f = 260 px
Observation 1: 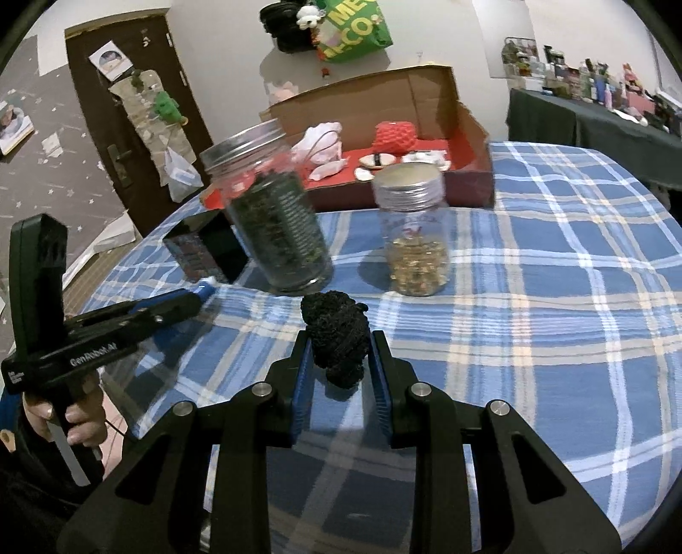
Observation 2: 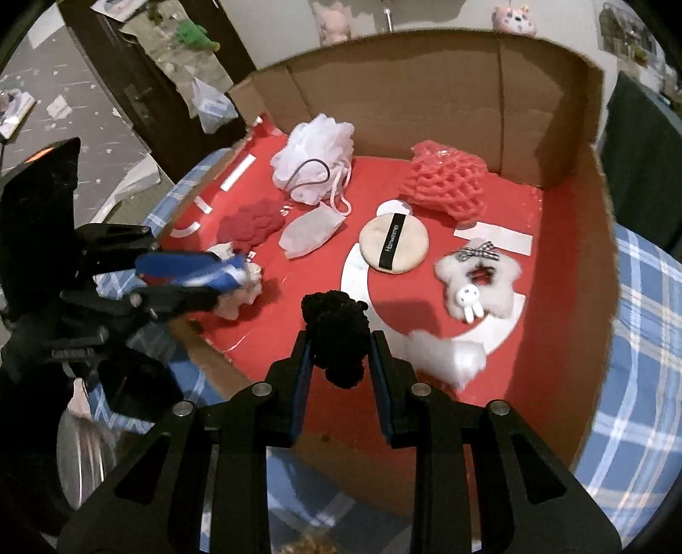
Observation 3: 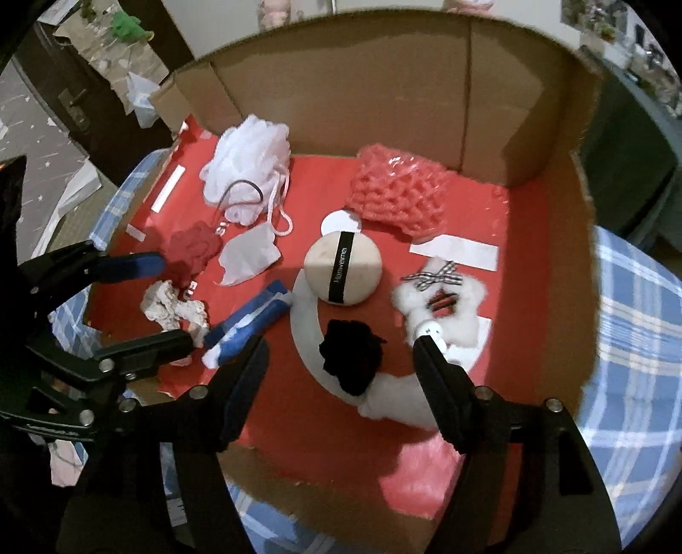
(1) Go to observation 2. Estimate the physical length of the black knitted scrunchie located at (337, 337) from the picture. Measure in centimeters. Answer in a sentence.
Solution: At full length, the black knitted scrunchie located at (337, 337) measures close to 4.5 cm.
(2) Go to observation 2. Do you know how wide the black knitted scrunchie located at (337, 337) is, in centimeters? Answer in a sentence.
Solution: The black knitted scrunchie located at (337, 337) is approximately 2.5 cm in width.
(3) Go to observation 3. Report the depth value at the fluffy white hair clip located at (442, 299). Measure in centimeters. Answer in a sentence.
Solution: From where the picture was taken, the fluffy white hair clip located at (442, 299) is about 15.2 cm away.
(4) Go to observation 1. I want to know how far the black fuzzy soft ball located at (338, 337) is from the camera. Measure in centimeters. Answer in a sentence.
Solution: Looking through the camera, the black fuzzy soft ball located at (338, 337) is about 10.4 cm away.
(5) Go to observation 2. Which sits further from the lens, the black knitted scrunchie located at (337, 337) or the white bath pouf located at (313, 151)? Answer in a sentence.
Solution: Of the two, the white bath pouf located at (313, 151) and the black knitted scrunchie located at (337, 337), the farther is the white bath pouf.
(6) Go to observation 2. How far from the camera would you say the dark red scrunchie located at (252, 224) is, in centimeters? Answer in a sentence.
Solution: The image puts the dark red scrunchie located at (252, 224) at a depth of 24.1 cm.
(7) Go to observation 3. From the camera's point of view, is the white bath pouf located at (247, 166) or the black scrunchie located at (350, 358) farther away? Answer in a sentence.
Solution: Ranking the black scrunchie located at (350, 358) and the white bath pouf located at (247, 166) by depth, the farther comes out as the white bath pouf.
